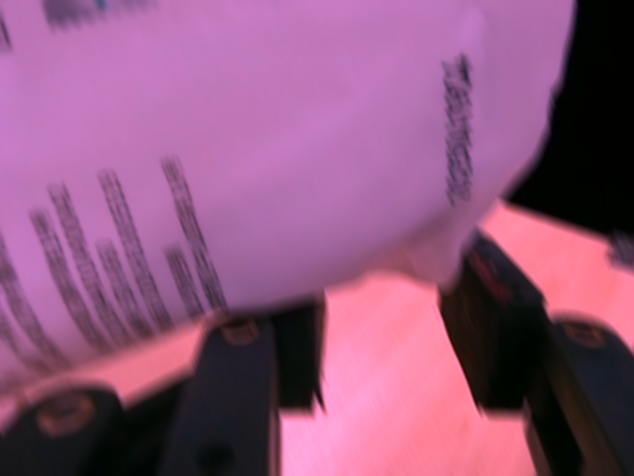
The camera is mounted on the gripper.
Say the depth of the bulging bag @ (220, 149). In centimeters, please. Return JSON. {"answer_cm": 6.0}
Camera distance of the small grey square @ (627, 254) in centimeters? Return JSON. {"answer_cm": 31.5}
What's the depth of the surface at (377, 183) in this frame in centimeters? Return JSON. {"answer_cm": 6.5}
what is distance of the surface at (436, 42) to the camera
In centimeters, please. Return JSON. {"answer_cm": 5.7}
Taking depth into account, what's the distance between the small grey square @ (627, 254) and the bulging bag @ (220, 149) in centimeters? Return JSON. {"answer_cm": 35.9}
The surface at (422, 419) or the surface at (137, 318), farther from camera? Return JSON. {"answer": "surface at (422, 419)"}
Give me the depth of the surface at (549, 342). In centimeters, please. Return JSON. {"answer_cm": 6.7}
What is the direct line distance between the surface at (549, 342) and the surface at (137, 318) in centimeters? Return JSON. {"answer_cm": 6.6}
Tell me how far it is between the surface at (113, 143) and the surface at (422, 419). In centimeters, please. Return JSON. {"answer_cm": 19.1}
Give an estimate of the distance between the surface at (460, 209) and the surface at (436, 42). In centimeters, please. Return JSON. {"answer_cm": 2.7}
